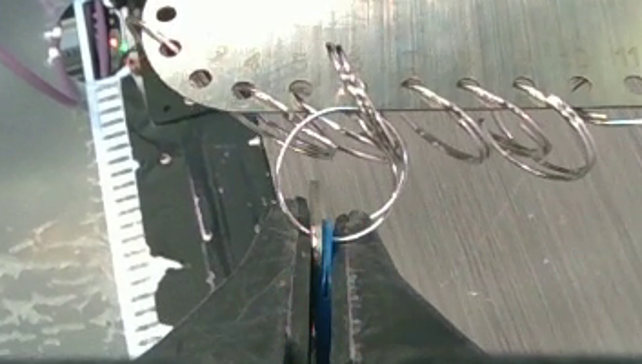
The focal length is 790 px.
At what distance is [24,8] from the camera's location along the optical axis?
2.220ft

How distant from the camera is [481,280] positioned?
56.1 centimetres

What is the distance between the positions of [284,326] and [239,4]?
3.08 inches

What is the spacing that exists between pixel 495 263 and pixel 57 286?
0.32 meters

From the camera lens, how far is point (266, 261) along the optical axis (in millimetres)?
111

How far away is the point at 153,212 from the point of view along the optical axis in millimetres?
602

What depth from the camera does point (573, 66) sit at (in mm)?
137

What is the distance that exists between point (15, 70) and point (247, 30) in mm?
569

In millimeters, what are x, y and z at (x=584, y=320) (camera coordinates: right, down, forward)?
(182, 95, 544)

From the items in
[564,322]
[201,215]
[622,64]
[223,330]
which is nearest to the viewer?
[223,330]

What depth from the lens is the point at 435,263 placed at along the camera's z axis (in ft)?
1.87

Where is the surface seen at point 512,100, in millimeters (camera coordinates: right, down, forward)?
(33, -14, 136)

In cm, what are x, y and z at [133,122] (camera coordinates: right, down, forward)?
(-14.8, -4.8, 62.7)

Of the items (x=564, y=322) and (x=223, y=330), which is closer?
(x=223, y=330)

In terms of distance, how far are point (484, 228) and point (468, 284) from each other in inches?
1.70

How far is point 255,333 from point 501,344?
1.597 ft

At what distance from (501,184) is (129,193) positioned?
280mm

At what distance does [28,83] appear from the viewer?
65.2 centimetres

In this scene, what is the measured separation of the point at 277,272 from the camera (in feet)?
0.35

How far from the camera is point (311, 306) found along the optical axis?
0.321 ft

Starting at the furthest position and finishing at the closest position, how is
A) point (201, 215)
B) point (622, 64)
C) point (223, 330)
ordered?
point (201, 215), point (622, 64), point (223, 330)
